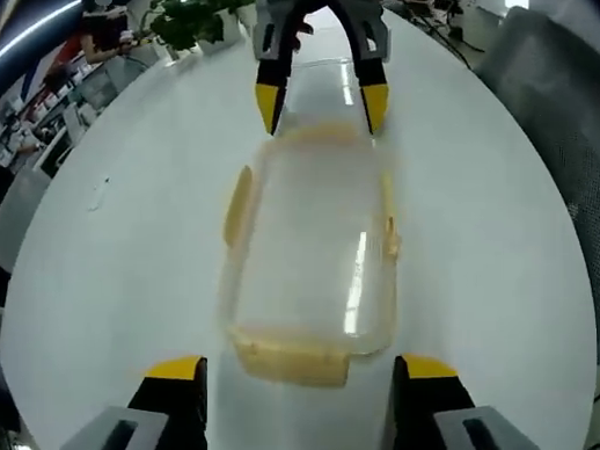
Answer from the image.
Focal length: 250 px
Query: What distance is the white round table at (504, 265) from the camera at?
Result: 12.3 centimeters
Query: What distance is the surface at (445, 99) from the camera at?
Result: 23.0 centimeters
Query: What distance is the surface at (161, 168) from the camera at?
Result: 27.5 centimeters
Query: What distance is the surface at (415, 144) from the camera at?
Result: 19.6 centimeters
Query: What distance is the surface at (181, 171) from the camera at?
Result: 25.6 centimeters
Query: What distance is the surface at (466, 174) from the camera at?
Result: 16.8 centimeters
